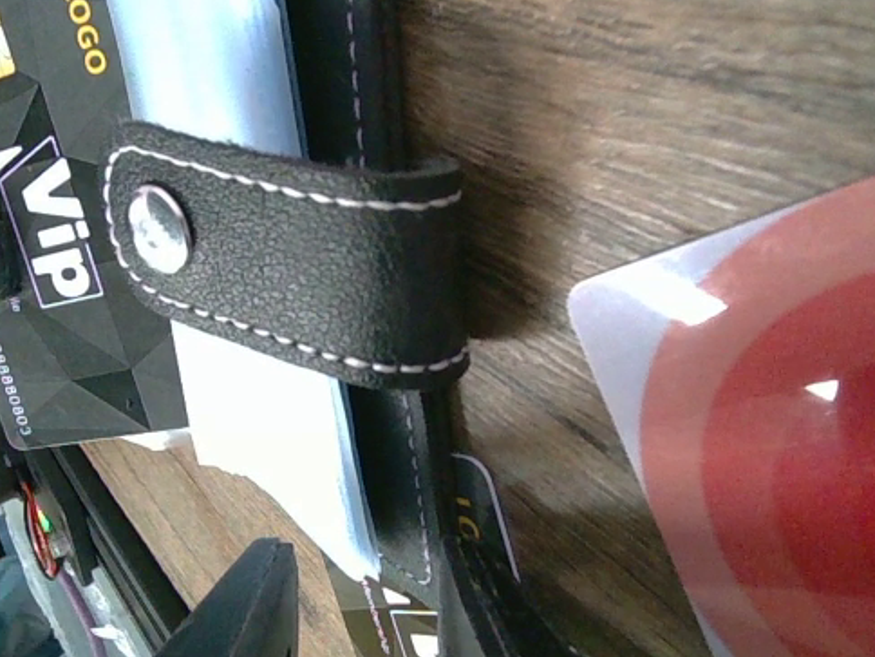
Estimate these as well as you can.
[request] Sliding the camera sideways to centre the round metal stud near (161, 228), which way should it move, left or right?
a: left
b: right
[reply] a: left
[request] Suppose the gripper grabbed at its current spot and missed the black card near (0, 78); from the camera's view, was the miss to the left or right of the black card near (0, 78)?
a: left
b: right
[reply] b: right
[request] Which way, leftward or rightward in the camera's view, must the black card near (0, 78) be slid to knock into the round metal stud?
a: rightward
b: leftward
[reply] a: rightward
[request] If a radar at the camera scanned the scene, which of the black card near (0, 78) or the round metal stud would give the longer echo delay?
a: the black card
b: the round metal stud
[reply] a: the black card
